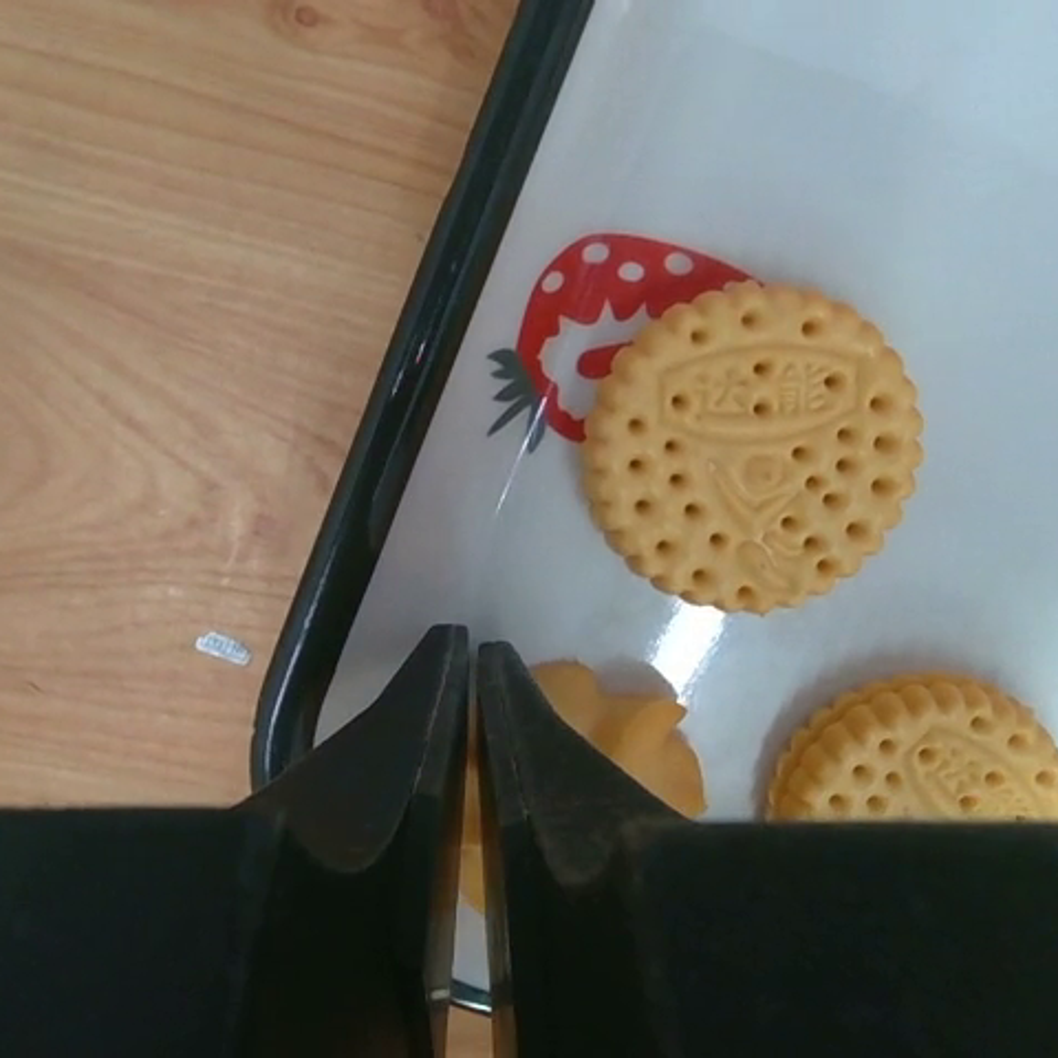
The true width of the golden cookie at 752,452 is 4.9 centimeters.
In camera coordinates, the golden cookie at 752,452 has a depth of 14.1 centimeters.
